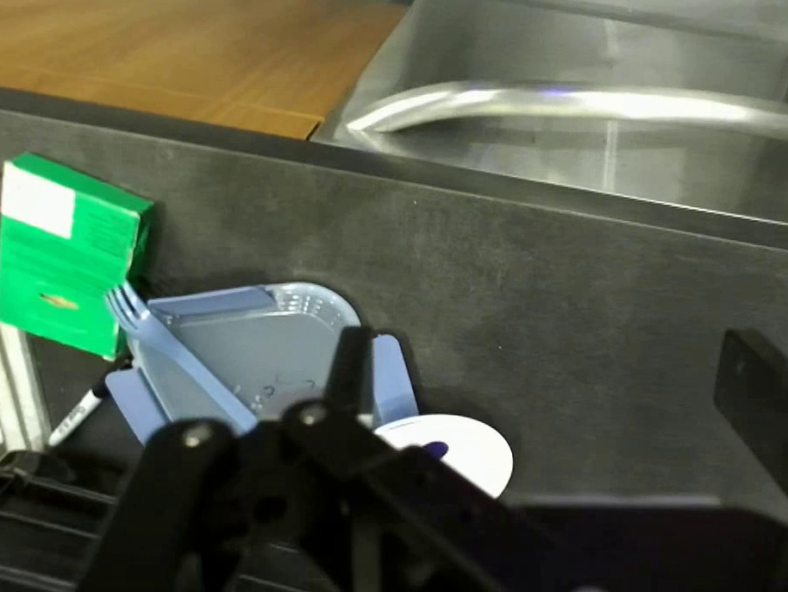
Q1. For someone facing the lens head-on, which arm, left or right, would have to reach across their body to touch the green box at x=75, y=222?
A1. Left

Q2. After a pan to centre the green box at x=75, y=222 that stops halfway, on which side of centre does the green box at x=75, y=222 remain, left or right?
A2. Left

